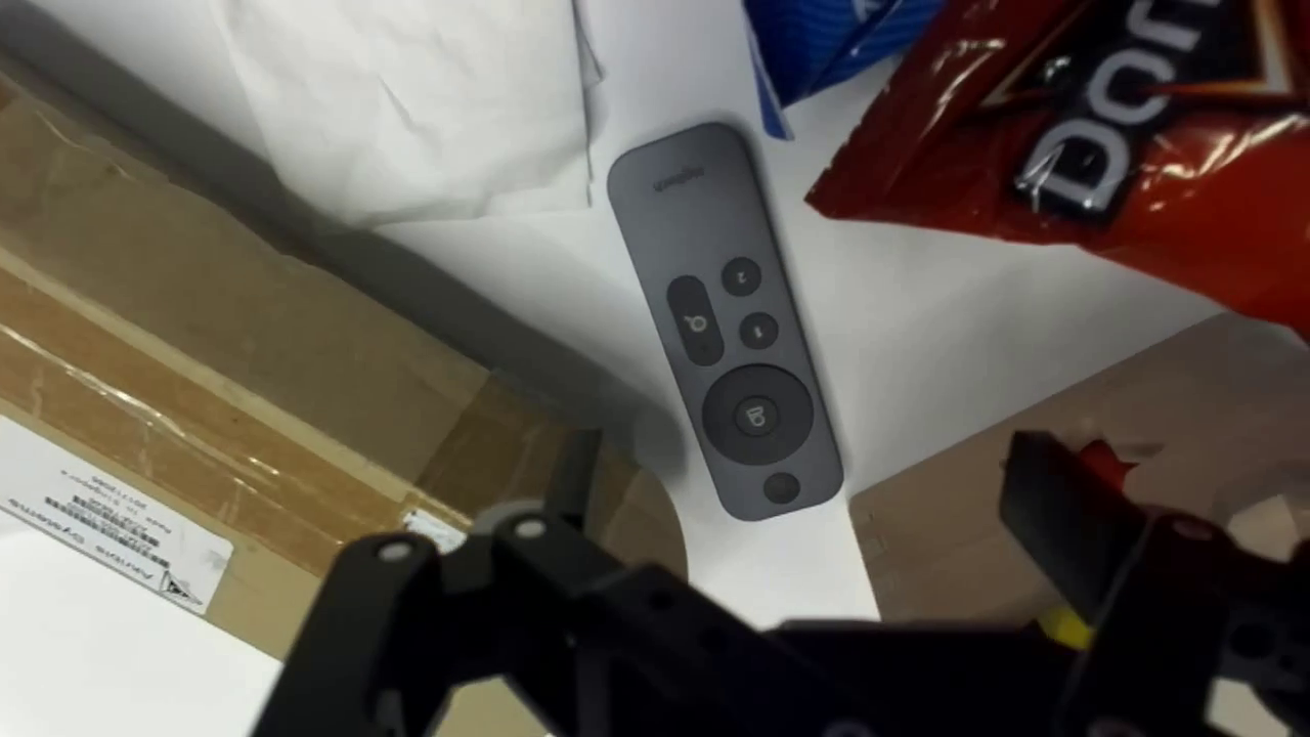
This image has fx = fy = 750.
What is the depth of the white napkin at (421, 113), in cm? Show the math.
Actual size ≈ 10.3 cm
Opposite edges: (251, 113), (583, 113)
Apparent size = 583 - 251 = 332 px
Depth = focal length · actual size / apparent size = 750 · 10.3 / 332 = 23.3 cm
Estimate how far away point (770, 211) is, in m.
0.24
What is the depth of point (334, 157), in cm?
23.8
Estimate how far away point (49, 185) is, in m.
0.19
